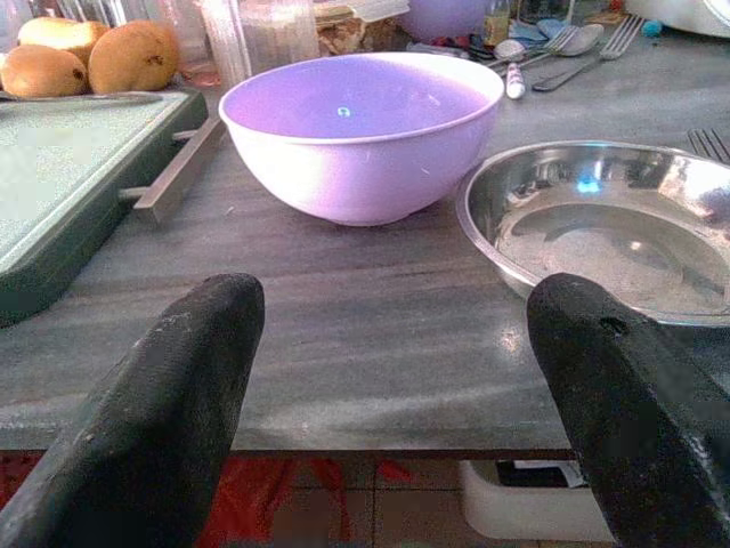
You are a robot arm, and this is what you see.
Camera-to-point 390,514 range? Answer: 81.2 centimetres
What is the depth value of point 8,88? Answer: 42.1 centimetres
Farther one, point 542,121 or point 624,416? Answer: Point 542,121
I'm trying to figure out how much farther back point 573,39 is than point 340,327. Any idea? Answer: 30.8 centimetres
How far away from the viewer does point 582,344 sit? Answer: 7.7 centimetres
